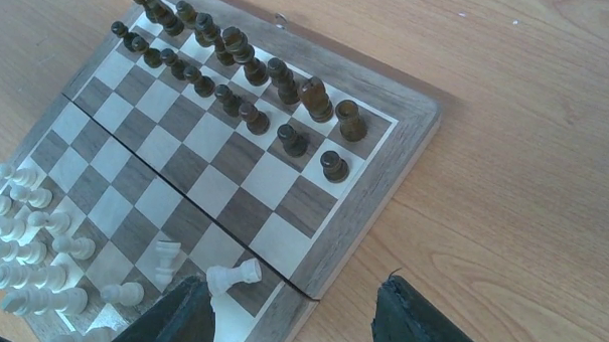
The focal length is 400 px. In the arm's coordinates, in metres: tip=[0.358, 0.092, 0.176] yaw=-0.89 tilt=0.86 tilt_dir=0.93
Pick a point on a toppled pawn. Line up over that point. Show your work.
Toppled pawn: pixel (335, 167)
Where the gripper would land: (367, 307)
Offset right in the picture: about -0.009 m
Offset up in the picture: about 0.075 m
Picture right, in the arm's axes = (cos(yaw), sin(yaw)) = (cos(-0.89), sin(-0.89)) = (0.629, -0.777)
Picture up, in the arm's axes = (-sin(yaw), cos(yaw)) = (0.777, 0.629)
Move = offset right * picture right + offset up * picture up = -0.009 * (0.629, -0.777) + 0.075 * (0.777, 0.629) = (0.053, 0.054) m
Target = tip + move = (0.358, 0.092) + (0.053, 0.054) = (0.411, 0.146) m
Length of the move = sqrt(0.053^2 + 0.054^2) = 0.076 m
Lined up already (within 0.02 m)? 0.076 >= 0.02, so no
